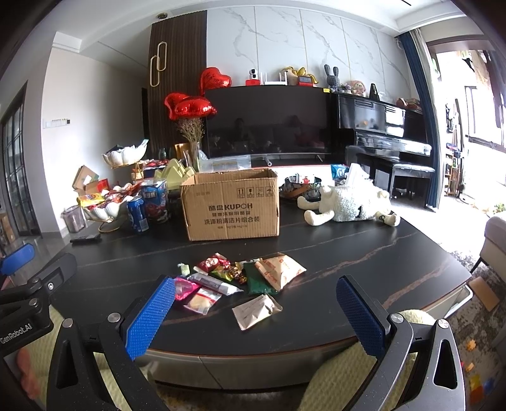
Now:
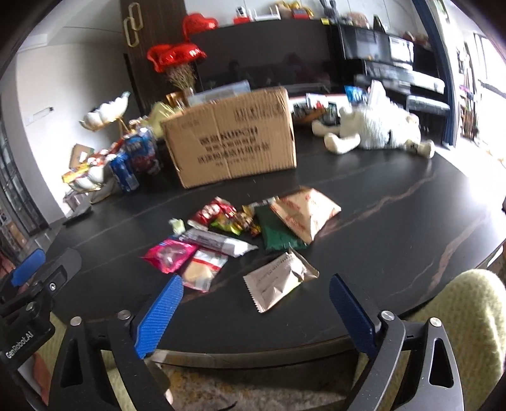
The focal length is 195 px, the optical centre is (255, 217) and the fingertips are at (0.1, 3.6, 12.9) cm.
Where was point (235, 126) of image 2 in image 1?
[236, 200]
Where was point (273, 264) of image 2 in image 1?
[253, 301]
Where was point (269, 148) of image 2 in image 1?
[259, 220]
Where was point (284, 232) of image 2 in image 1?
[262, 282]
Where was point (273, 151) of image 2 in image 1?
[262, 223]
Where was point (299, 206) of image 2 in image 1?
[274, 266]
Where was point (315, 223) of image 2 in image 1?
[284, 278]
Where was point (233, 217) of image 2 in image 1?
[228, 269]
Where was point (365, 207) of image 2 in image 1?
[325, 269]
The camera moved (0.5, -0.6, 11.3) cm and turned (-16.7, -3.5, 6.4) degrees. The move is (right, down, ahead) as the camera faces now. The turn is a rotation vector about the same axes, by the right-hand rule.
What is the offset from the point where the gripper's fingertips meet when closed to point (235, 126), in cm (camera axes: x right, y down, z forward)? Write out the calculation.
Same point in image 1: (236, 200)
Lens distortion: too large to triangulate
Depth by eye ≈ 30.3 cm
Right of the camera ≈ -3.4 cm
Down from the camera ≈ -15.4 cm
Offset = (right, down, depth) − fingertips = (-3.4, -15.4, 30.3) − (0.1, 3.6, 12.9) = (-3.5, -19.0, 17.4) cm
Between the fingers? no
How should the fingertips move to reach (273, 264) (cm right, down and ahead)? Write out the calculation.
Same point in image 1: (253, 301)
Lens distortion: too large to triangulate
Depth by eye ≈ 19.7 cm
Right of the camera = (x − centre x) × depth ÷ focal length = (273 − 255) × 19.7 ÷ 195 = 1.8 cm
Down from the camera = (y − centre y) × depth ÷ focal length = (264 − 217) × 19.7 ÷ 195 = 4.7 cm
Offset = (right, down, depth) − fingertips = (1.8, 4.7, 19.7) − (0.1, 3.6, 12.9) = (1.7, 1.1, 6.8) cm
Between the fingers? no
